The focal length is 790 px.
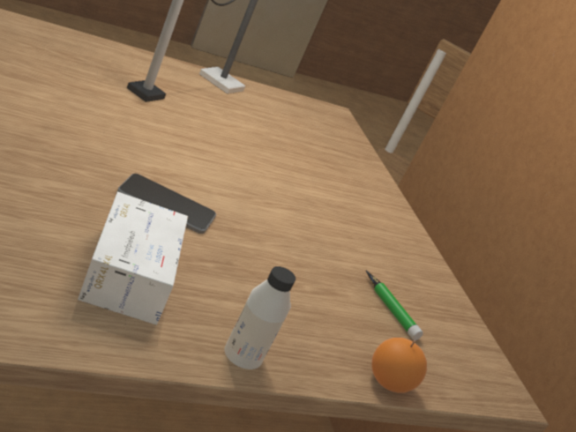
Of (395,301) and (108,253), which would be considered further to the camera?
(395,301)

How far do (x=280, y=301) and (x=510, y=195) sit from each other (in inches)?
33.99

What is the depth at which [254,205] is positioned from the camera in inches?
49.91

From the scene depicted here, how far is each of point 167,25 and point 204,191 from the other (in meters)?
0.332

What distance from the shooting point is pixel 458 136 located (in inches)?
71.32

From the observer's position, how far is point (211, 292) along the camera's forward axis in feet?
3.386

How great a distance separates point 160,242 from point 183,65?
0.755 metres

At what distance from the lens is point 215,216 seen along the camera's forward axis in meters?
1.181

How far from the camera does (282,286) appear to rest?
0.886 m

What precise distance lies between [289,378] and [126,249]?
24.8 cm

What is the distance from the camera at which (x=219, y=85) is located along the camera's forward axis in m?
1.606

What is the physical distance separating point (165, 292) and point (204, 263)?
0.567 ft

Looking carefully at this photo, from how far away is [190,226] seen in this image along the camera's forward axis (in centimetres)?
113.1

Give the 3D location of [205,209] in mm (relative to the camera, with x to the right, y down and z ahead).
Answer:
(-123, -10, 1182)

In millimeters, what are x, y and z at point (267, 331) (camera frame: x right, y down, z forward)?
(-23, 132, 907)

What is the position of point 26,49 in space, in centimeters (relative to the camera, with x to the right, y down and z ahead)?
(-46.4, -29.5, 140.4)

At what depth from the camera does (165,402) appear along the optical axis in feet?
6.234

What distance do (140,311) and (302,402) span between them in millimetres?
219

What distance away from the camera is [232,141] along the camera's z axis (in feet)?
4.694
